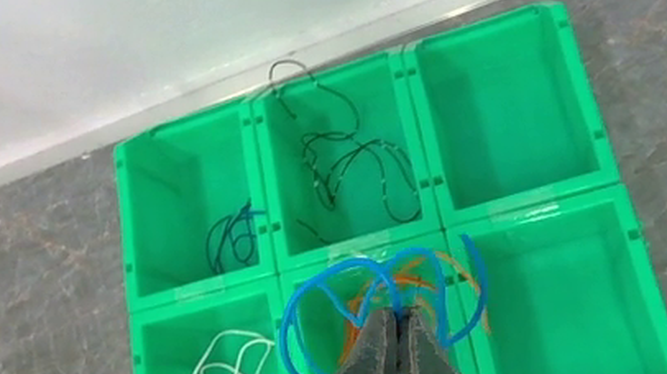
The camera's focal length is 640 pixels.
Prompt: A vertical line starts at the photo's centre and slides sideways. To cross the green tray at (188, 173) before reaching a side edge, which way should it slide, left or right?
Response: Left

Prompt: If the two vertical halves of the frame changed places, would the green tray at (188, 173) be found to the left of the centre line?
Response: No

